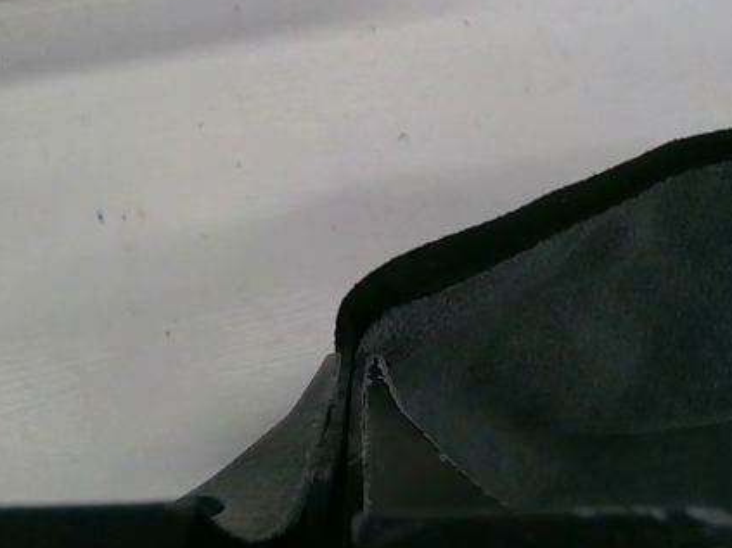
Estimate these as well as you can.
Question: From the camera's point of view, is the point at (44,483) or the point at (305,521) farther away?
Answer: The point at (44,483)

Question: Report the depth value at the point at (54,422). Round it.
Answer: 0.29 m

Question: From this vantage point, how far off is the point at (189,9)? Round it.
Answer: 0.36 m

Question: Need depth of the point at (77,434) from the camera. Round it.
Answer: 0.29 m

Question: camera to the point at (78,80) distance pls
Round it.
Answer: 0.33 m

Question: Could you estimate how far the point at (45,196) is from the camera? Round it.
Answer: 0.32 m

